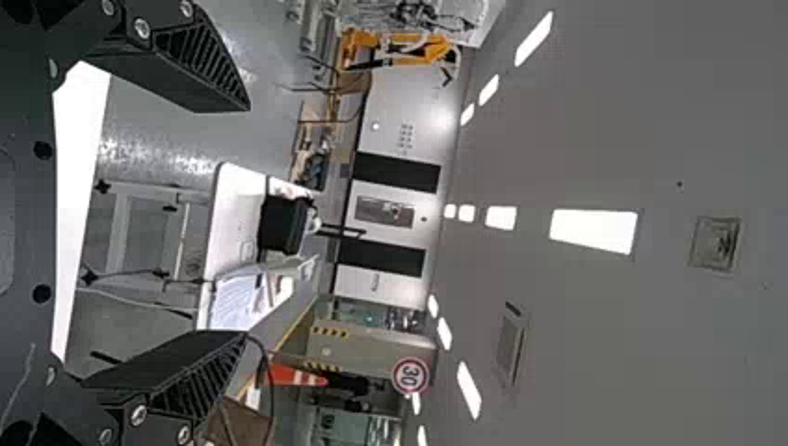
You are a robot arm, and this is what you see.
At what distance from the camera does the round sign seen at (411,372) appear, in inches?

202.7 in

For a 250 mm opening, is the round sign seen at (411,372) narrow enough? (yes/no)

No

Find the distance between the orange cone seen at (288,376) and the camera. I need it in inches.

187.6 in

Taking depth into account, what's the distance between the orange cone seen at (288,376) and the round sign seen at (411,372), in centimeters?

152.6 cm

